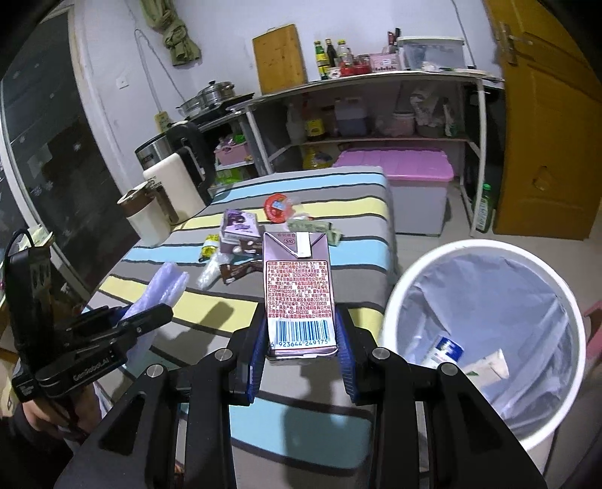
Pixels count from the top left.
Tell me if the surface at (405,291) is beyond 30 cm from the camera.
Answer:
No
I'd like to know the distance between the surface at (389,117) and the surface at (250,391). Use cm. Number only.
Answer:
122.5
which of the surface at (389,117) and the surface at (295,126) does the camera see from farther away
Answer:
surface at (295,126)
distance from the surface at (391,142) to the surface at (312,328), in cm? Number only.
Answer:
120.2
